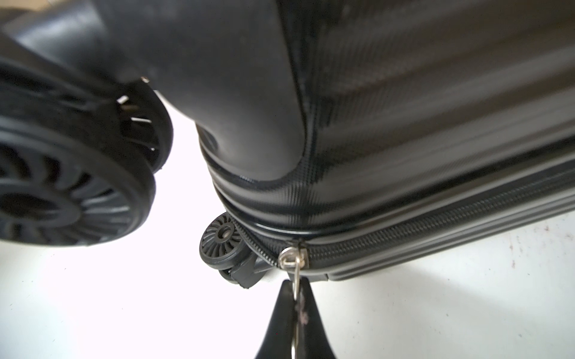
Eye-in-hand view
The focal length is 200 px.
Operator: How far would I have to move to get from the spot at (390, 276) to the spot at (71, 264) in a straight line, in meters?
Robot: I get 0.370 m.
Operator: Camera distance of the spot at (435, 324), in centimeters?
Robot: That's 14.9 cm.
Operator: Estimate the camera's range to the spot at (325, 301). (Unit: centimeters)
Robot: The depth is 17.2 cm.
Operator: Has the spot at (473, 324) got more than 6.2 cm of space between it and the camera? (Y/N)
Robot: Y
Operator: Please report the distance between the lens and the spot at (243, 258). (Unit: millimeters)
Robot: Roughly 164 mm.
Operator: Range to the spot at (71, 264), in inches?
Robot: Depth: 9.9 in.
